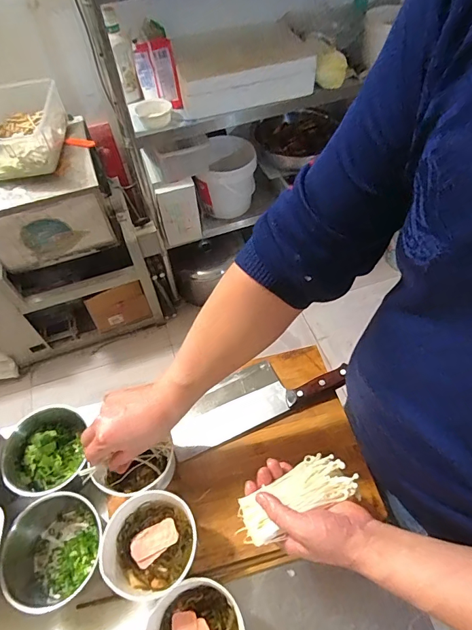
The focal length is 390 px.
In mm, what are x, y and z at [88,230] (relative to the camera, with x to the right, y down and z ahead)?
(-502, -289, 1324)

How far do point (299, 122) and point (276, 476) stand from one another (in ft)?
4.98

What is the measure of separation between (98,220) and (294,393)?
0.97 metres

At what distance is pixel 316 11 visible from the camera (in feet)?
4.58

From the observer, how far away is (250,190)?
154.8 centimetres

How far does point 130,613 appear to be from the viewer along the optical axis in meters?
0.52

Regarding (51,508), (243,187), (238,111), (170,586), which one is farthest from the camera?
(243,187)

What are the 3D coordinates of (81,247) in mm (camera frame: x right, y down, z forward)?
(-551, -240, 1390)

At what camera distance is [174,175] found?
1369 mm

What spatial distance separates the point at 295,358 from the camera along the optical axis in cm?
72.5

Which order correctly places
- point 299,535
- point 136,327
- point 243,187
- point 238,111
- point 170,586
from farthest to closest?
point 136,327, point 243,187, point 238,111, point 170,586, point 299,535

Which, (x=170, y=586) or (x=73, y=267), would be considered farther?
(x=73, y=267)

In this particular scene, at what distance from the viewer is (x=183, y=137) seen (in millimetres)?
1269

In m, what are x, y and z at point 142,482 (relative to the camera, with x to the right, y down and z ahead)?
(-0.138, 0.247, 0.575)

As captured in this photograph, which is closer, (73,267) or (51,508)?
(51,508)

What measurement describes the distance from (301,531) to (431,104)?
15.73 inches

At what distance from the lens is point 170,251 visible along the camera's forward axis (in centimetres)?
162.4

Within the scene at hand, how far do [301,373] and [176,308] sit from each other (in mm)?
1251

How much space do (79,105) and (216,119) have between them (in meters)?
0.49

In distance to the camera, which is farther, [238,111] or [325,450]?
[238,111]

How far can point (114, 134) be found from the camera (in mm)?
1476

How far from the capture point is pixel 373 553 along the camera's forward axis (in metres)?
0.40

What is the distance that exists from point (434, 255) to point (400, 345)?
0.10 m
